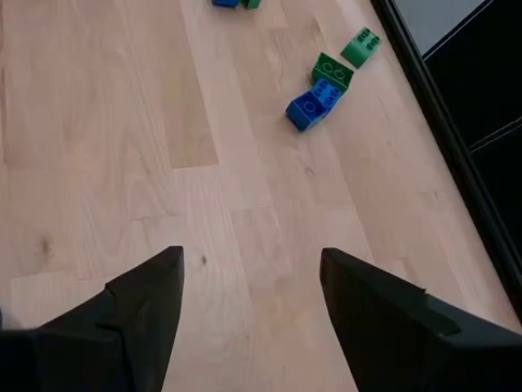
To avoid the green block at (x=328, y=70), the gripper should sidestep left.
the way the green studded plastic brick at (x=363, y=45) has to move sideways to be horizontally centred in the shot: left.
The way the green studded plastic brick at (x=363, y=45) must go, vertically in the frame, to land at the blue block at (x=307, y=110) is down.
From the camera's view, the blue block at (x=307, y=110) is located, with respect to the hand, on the right.
